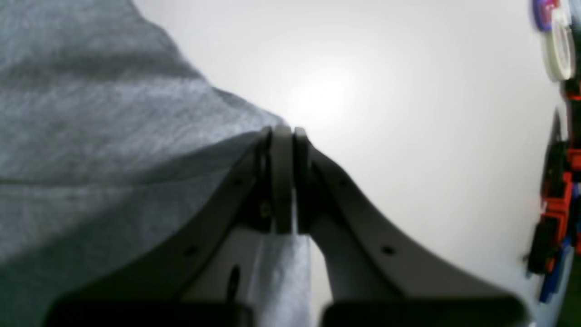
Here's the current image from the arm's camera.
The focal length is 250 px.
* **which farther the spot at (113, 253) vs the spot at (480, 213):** spot at (480, 213)
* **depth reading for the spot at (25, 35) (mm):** 95
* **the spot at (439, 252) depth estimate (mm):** 250
